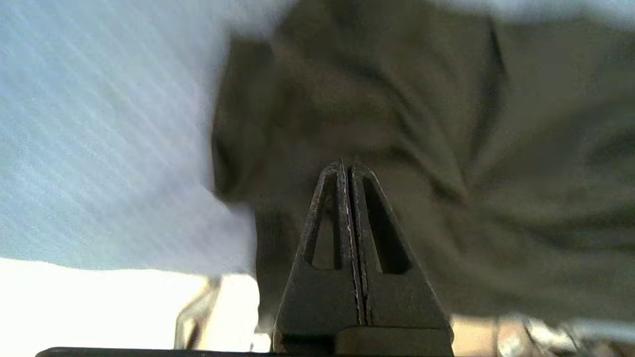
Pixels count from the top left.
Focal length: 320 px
(1) How big is the depth gap between the spot at (530, 88) and the spot at (285, 107), in centimeters?
Solution: 2.9cm
(2) Checking: how far is the spot at (459, 77) from my camera right now, in centimeters?
Solution: 19.3cm
(3) Estimate depth: the spot at (548, 80). [centimeters]
Solution: 20.5cm
(4) The spot at (29, 254) and the spot at (605, 137): which one is nearer to the camera?
Solution: the spot at (29, 254)
(5) For this image, determine the depth of the spot at (547, 125). [centimeters]
Solution: 21.9cm
